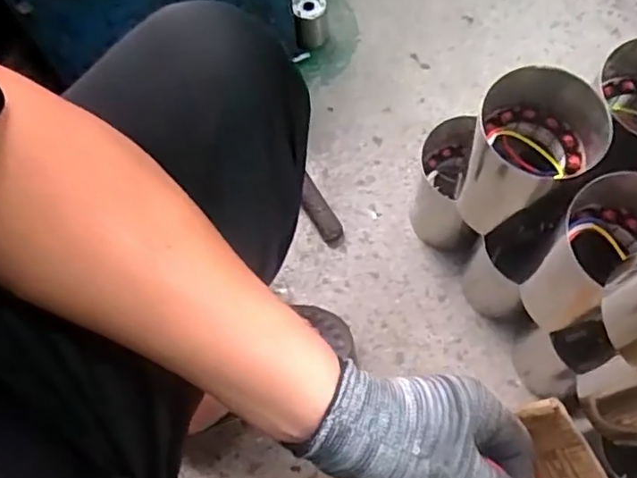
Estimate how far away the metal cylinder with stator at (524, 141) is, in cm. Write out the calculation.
Edge pixels: (456, 207), (610, 114)
Physical size ≈ 19.5 cm
Apparent size = sqrt((610 - 456)^2 + (207 - 114)^2) = 180 px
Focal length ≈ 620 px
Distance from the camera = focal length * physical size / apparent size = 620 * 19.5 / 180 = 67.2 cm
